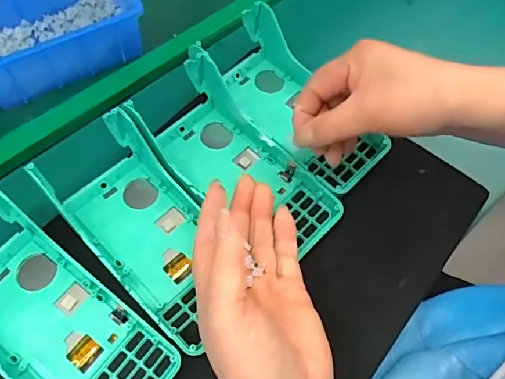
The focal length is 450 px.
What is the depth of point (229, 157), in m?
0.325
